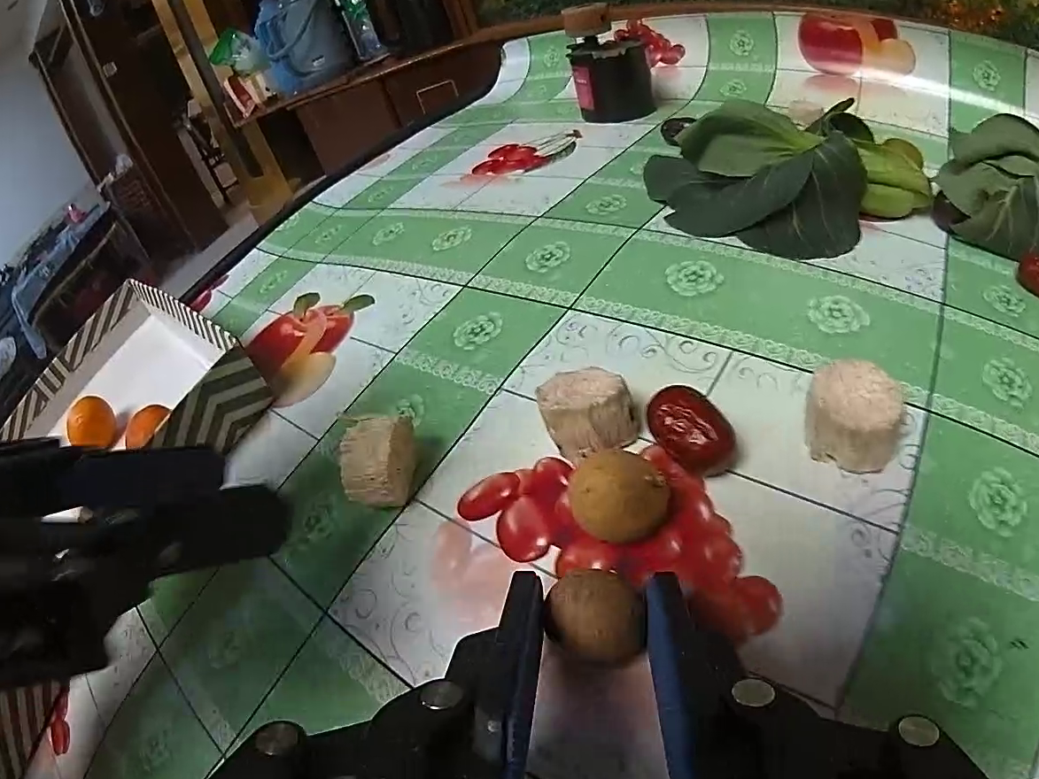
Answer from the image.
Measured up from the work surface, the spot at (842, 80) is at 2 cm.
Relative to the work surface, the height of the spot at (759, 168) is 2 cm.
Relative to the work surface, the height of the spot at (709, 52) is 3 cm.
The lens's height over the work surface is 13 cm.
